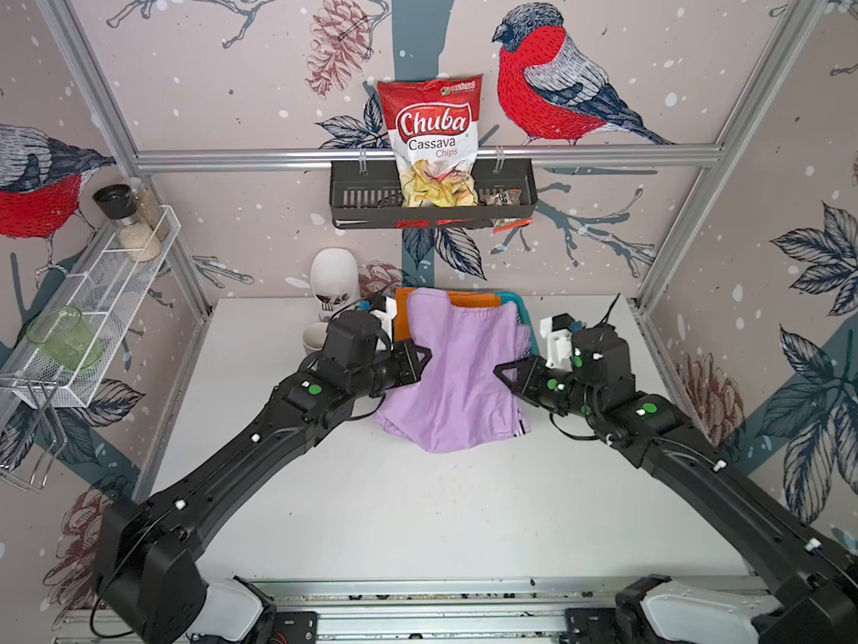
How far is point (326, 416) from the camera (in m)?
0.556
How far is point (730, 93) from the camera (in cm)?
88.1
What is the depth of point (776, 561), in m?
0.427
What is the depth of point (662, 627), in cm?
61.7
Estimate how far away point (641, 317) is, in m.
1.274
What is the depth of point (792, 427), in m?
0.814
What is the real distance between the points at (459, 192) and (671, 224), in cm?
56.8
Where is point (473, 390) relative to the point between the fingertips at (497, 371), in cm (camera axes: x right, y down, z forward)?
-3.8, 3.4, 1.7
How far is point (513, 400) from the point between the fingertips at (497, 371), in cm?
6.2
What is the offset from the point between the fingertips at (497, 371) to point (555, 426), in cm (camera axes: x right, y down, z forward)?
6.0, 7.2, -11.2
